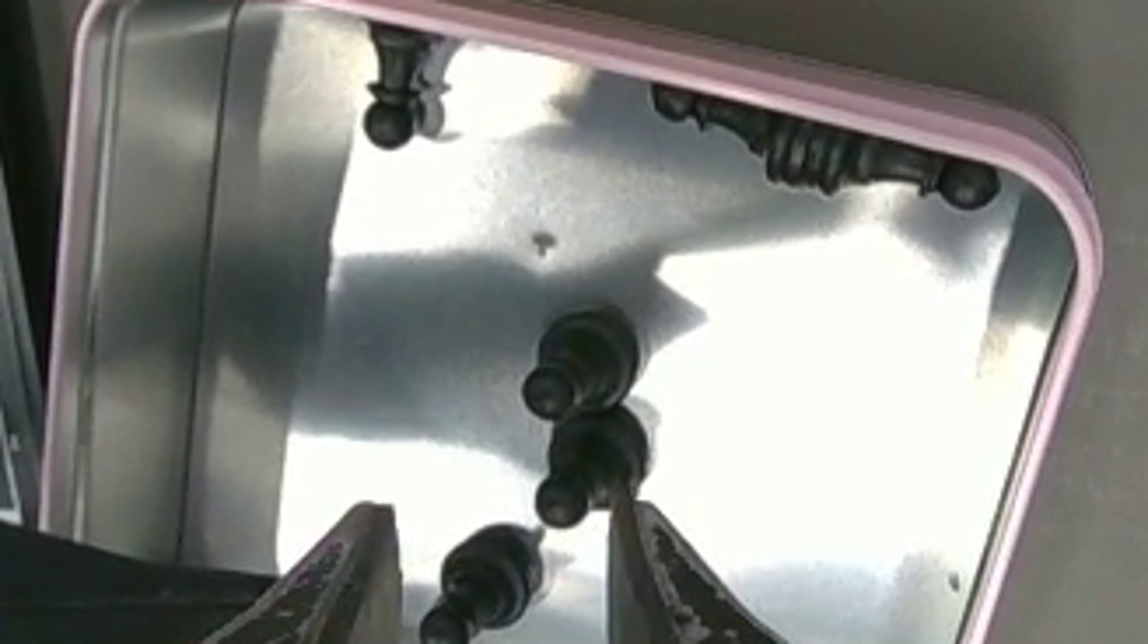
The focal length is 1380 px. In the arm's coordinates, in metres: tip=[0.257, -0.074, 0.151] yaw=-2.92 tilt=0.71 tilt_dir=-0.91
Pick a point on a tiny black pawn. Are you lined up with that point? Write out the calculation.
Tiny black pawn: at (488, 579)
Going straight down, the gripper lands at: (747, 294)
Error right in the picture ≈ -0.051 m
Error up in the picture ≈ -0.064 m
Picture right, in the arm's axes = (cos(yaw), sin(yaw)) = (cos(-2.92), sin(-2.92)) = (-0.976, -0.220)
Picture up, in the arm's axes = (-sin(yaw), cos(yaw)) = (0.220, -0.976)
Move = error right × picture right + error up × picture up = -0.051 × (-0.976, -0.220) + (-0.064) × (0.220, -0.976) = (0.036, 0.074) m
Target = tip + move = (0.257, -0.074) + (0.036, 0.074) = (0.293, 0.000) m
Length of the move = √(0.036² + 0.074²) = 0.082 m
Lined up (within 0.02 m)? 0.082 ≥ 0.02, so no
